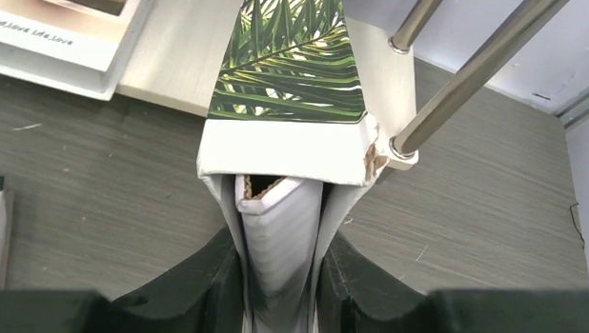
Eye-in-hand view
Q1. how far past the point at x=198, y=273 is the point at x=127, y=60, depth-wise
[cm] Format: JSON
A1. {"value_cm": 30.3}

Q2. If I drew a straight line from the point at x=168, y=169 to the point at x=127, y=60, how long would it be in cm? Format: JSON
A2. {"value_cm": 11.3}

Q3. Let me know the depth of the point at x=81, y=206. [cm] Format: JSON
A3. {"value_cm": 37.8}

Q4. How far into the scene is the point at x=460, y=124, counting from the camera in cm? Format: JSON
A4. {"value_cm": 58.8}

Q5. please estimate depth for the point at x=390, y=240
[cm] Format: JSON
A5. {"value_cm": 46.0}

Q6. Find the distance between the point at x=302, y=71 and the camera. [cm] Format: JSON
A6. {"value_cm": 11.2}

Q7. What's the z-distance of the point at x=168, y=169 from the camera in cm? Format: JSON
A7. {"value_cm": 42.2}

